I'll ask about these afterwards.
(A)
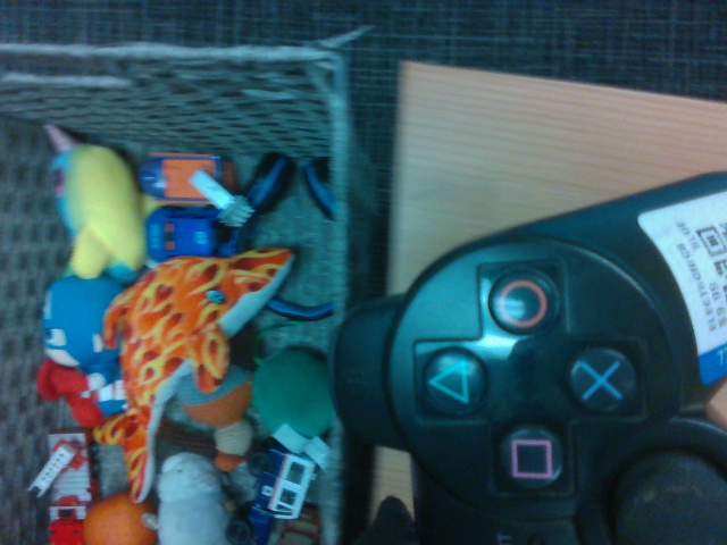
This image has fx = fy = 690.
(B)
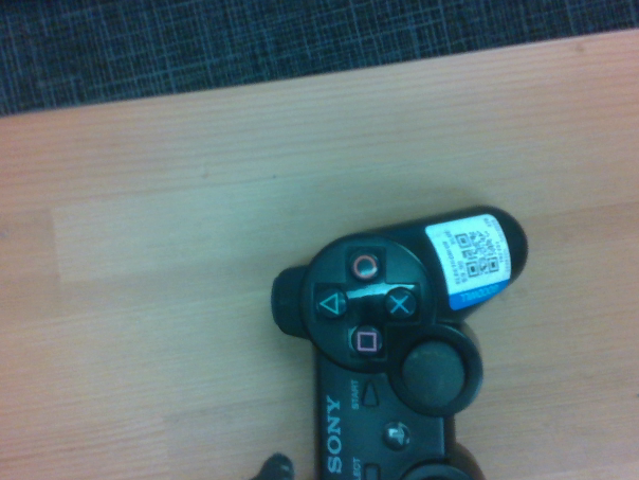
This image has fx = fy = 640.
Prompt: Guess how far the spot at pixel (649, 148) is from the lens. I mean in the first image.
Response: 9.8in

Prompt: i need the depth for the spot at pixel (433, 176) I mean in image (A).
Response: 10.2in

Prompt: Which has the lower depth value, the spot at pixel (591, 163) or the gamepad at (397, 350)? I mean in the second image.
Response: the gamepad at (397, 350)

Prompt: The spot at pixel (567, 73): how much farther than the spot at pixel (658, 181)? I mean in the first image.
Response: 12.7in

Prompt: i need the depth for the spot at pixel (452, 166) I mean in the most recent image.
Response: 10.0in

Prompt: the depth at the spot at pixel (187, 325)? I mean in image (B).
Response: 10.0in

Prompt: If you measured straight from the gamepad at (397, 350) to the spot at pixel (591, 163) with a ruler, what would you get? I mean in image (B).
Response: 4.5in

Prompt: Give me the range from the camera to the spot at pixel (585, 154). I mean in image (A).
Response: 9.9in

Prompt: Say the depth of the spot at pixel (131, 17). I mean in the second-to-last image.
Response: 21.6in

